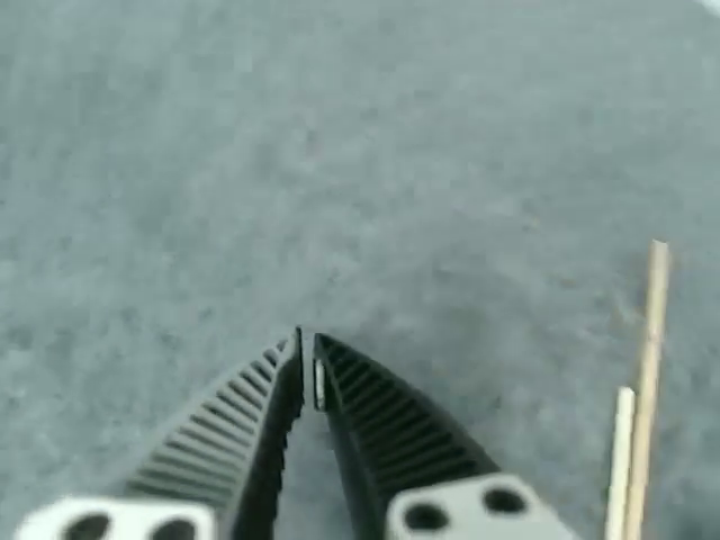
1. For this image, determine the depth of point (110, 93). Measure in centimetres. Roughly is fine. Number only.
18
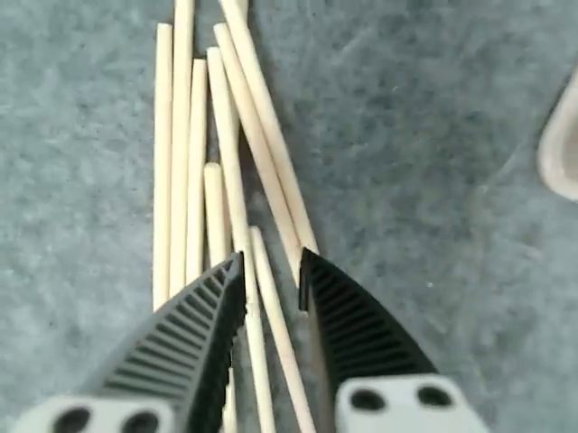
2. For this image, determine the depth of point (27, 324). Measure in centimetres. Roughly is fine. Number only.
16
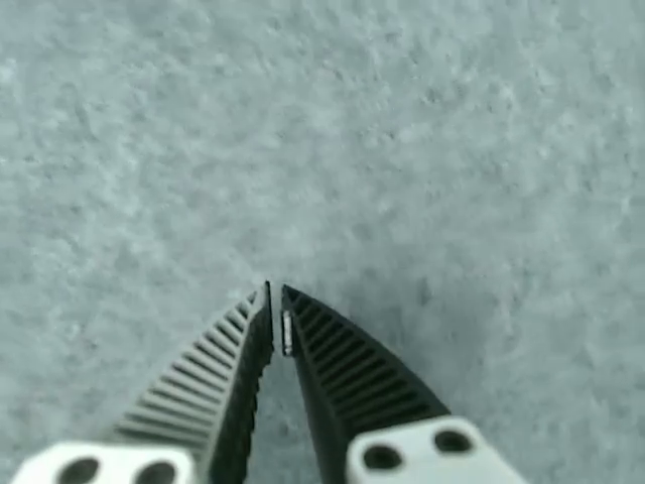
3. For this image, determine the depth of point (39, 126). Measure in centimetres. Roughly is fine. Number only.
13
